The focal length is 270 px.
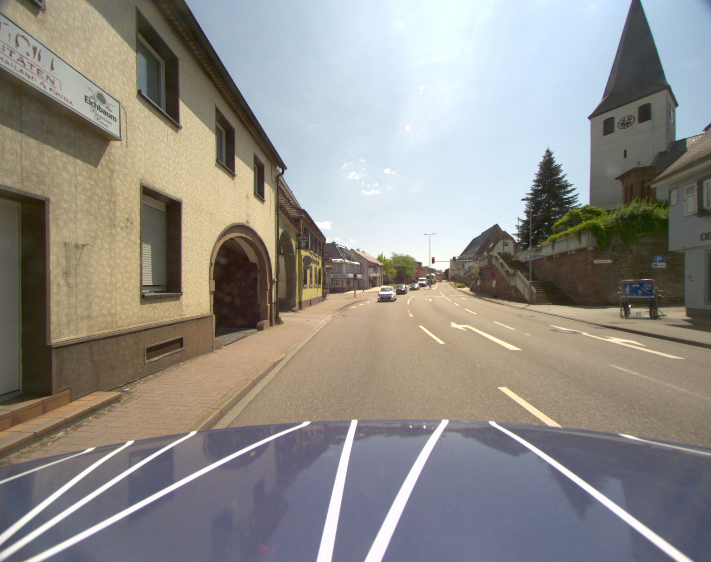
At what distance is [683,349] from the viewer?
714cm

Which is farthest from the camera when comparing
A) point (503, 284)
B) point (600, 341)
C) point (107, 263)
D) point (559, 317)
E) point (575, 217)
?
point (503, 284)

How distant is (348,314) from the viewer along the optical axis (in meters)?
15.3

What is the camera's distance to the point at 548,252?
2394 cm

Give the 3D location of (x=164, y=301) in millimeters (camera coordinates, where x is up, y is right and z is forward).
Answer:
(-367, -3444, 4824)

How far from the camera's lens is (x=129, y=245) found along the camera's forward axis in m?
3.87

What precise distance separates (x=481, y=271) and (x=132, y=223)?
4347 centimetres

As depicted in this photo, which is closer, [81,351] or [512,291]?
[81,351]

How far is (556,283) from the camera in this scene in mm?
23309

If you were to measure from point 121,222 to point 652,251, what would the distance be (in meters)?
25.5

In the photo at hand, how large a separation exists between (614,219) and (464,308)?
465 inches

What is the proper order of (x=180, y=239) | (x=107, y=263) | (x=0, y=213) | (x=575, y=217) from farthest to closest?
(x=575, y=217) → (x=180, y=239) → (x=107, y=263) → (x=0, y=213)

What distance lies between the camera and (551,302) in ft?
68.1

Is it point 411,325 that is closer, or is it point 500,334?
point 500,334

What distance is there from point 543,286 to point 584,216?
8582 mm

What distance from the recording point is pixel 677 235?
11.1 metres

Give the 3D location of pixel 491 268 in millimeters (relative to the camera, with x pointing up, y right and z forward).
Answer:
(1607, 18020, 35552)

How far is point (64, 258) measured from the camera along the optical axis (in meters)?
3.03

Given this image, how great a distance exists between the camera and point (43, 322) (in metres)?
2.80

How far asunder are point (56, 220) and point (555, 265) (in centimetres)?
2916

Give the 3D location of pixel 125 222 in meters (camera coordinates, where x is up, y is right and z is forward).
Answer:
(0.82, -3.27, 3.82)

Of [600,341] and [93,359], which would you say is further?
[600,341]

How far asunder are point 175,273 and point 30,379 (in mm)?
2448
